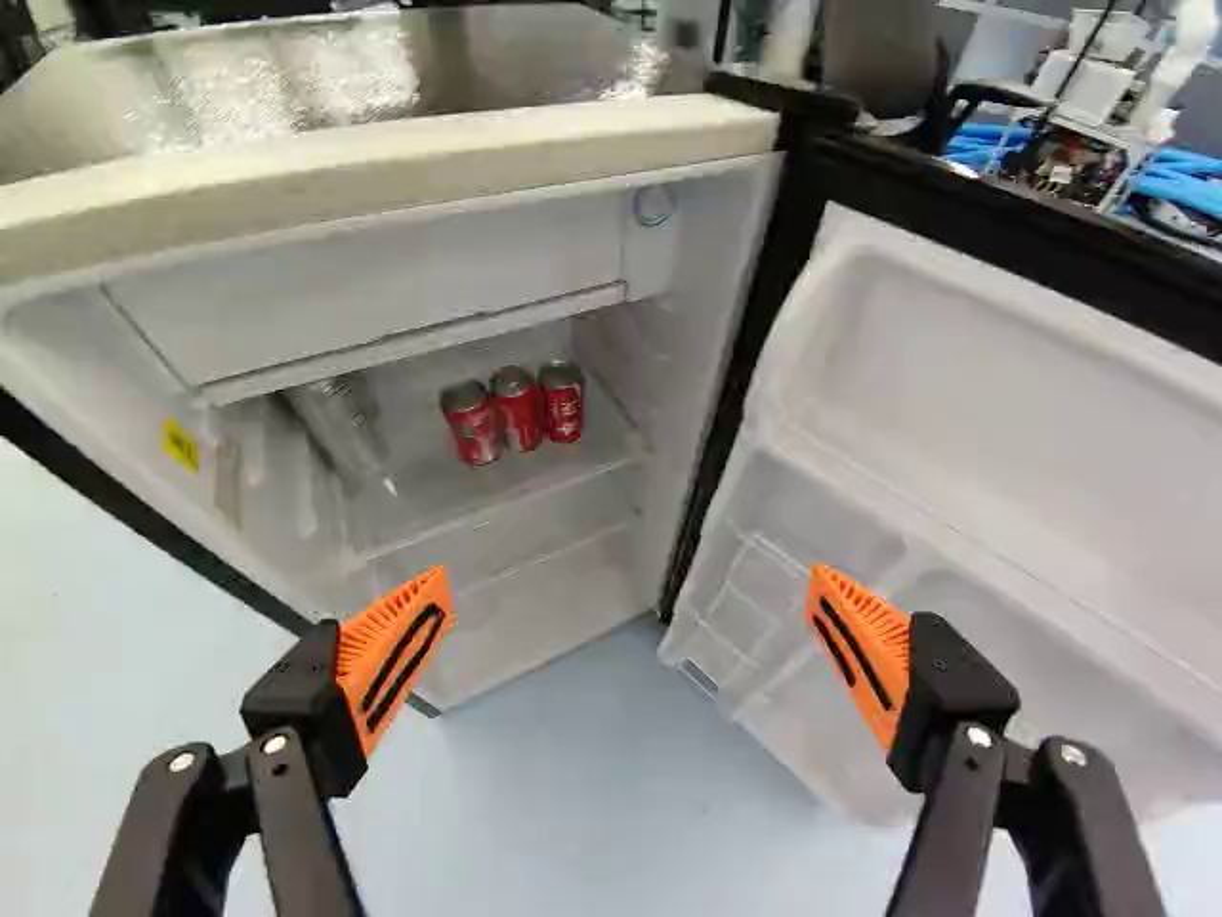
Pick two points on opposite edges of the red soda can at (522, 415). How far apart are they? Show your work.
Physical size ≈ 11.2 cm
Edge pixels: (506, 368), (534, 450)
Size in the image = √((534 − 506)² + (450 − 368)²) = 87 px
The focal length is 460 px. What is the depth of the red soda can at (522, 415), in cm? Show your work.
Distance from the camera = focal length × physical size / size in the image = 460 × 11.2 / 87 = 59.2 cm
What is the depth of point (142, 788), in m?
0.09
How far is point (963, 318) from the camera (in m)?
0.26
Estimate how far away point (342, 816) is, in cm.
67.8
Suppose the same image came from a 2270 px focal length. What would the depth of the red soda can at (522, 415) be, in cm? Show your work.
Distance from the camera = focal length × physical size / size in the image = 2270 × 11.2 / 87 = 292.2 cm
